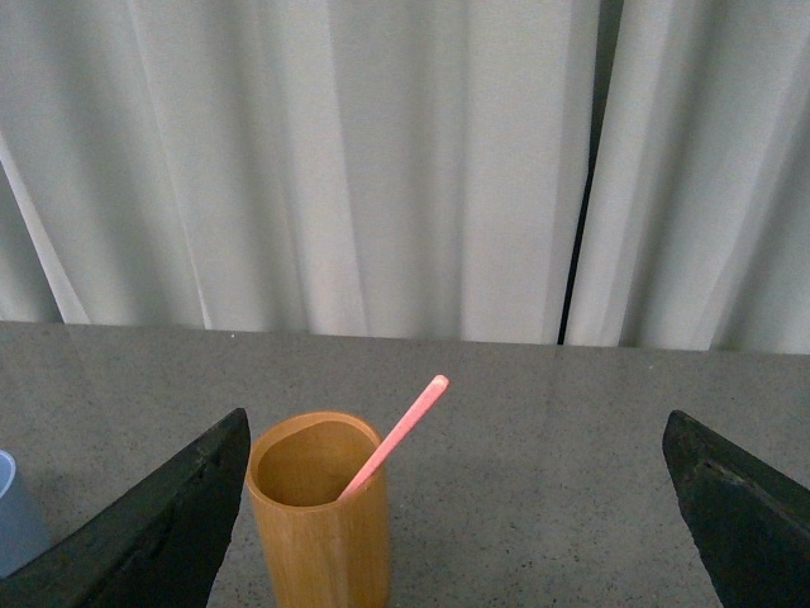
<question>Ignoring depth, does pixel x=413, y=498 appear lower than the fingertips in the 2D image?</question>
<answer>Yes</answer>
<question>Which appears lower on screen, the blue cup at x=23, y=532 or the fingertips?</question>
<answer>The blue cup at x=23, y=532</answer>
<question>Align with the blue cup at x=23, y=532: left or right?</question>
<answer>Left</answer>
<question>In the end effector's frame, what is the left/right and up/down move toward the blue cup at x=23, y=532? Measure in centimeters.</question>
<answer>26.5 centimeters to the left / 22.6 centimeters down</answer>
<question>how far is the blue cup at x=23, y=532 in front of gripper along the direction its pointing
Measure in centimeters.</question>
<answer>Approximately 13.8 centimeters</answer>
